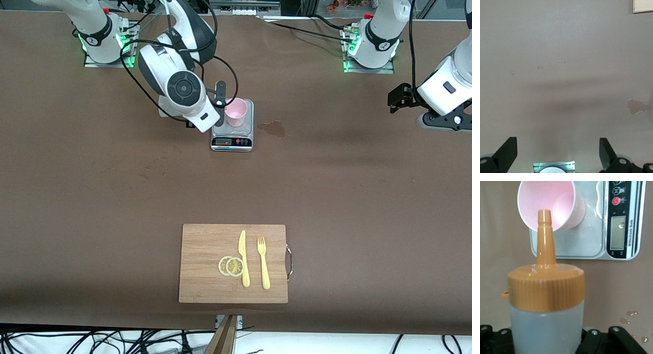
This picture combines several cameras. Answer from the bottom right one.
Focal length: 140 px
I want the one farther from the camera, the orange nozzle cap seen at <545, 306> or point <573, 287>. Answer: Point <573, 287>.
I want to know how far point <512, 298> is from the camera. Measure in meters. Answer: Roughly 0.080 m.
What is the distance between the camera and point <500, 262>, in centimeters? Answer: Roughly 38.3 cm.
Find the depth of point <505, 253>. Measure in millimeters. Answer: Roughly 369 mm.
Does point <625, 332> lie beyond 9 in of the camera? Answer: No.
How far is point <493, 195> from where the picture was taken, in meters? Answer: Roughly 0.340 m.
